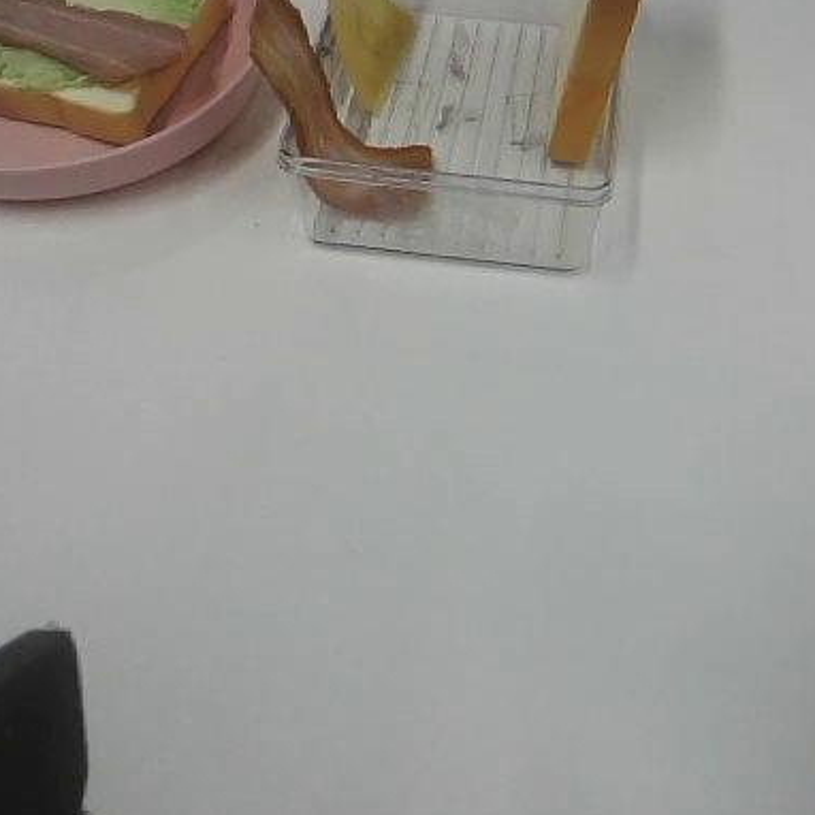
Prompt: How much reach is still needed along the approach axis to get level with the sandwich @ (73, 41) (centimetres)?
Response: Roughly 40.1cm.

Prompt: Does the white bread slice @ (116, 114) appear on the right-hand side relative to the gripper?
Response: No.

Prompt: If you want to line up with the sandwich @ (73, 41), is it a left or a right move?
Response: Going by the photo, left.

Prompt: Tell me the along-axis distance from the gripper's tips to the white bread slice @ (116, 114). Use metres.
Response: Estimated 0.377m.

